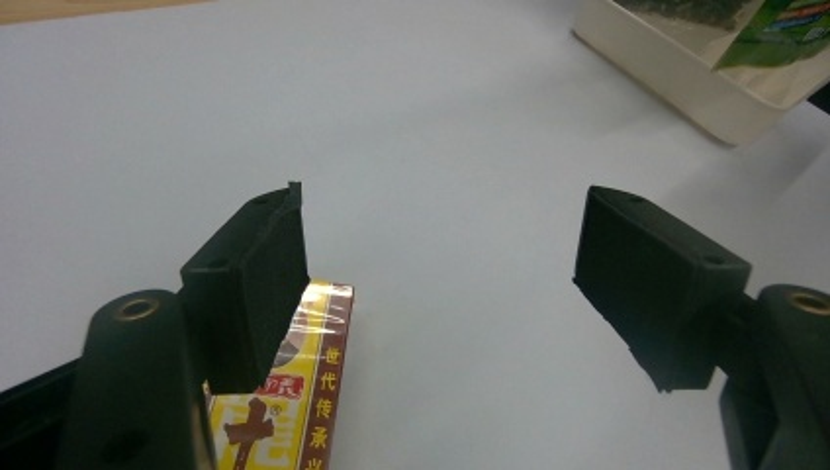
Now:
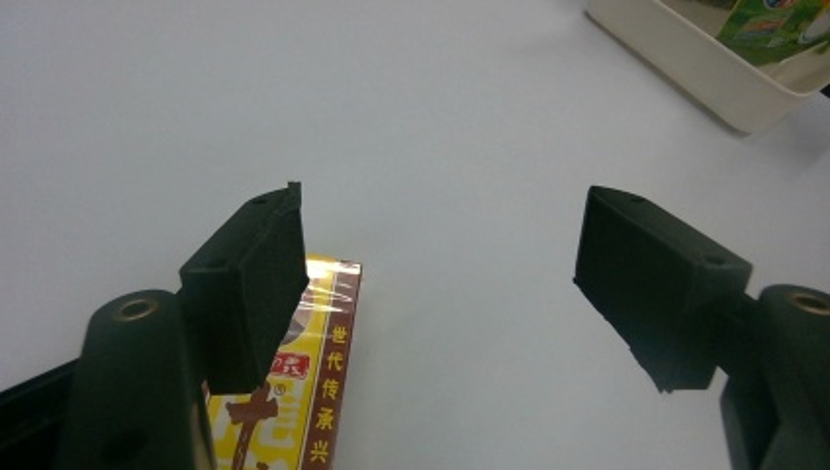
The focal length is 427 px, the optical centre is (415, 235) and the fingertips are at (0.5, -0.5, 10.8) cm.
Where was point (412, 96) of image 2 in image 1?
[406, 115]
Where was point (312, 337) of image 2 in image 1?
[306, 359]
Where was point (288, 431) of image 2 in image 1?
[283, 450]
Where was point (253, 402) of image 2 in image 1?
[250, 423]
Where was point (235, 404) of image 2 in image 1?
[233, 425]
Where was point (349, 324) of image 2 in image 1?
[342, 345]
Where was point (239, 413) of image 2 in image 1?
[237, 434]
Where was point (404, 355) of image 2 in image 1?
[396, 374]
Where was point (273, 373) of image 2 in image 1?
[269, 394]
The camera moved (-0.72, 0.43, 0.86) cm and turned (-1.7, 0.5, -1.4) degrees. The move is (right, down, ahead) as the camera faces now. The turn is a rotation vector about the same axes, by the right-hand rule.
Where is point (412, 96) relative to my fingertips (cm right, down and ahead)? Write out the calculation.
Match in image 1: (406, 115)
Lens distortion: small
With the camera's turn undone = (406, 115) rotated by (1.7, -0.5, 1.4) degrees = (405, 101)
Shift in x = 405 - 412 = -7 px, too small to triangulate
Depth by eye ≈ 30.3 cm
Right of the camera = (x - centre x) × depth / focal length = (412 - 415) × 30.3 / 427 = -0.2 cm
Down from the camera = (y - centre y) × depth / focal length = (96 - 235) × 30.3 / 427 = -9.9 cm
Offset = (right, down, depth) - fingertips = (-0.2, -9.9, 30.3) - (0.5, -0.5, 10.8) = (-0.7, -9.4, 19.5) cm
Between the fingers? no
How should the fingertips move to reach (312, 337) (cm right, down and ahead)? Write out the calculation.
Match in image 1: (306, 359)
Lens distortion: small
With the camera's turn undone = (306, 359) rotated by (1.7, -0.5, 1.4) degrees = (300, 343)
Shift in x = 300 - 312 = -12 px
Pixels from centre = 300 - 415 = -115 px
Depth = (focal length × move right - pixels from centre × move ahead) / shift = (427 × (-0.72) - (-115) × 0.86) / (-12) = (-307.44 - (-98.9)) / (-12) = -208.54 / (-12) = 17.4 cm
Right of the camera = (x - centre x) × depth / focal length = (312 - 415) × 17.4 / 427 = -4.2 cm
Down from the camera = (y - centre y) × depth / focal length = (337 - 235) × 17.4 / 427 = 4.2 cm
Offset = (right, down, depth) - fingertips = (-4.2, 4.2, 17.4) - (0.5, -0.5, 10.8) = (-4.7, 4.7, 6.6) cm
Between the fingers? no
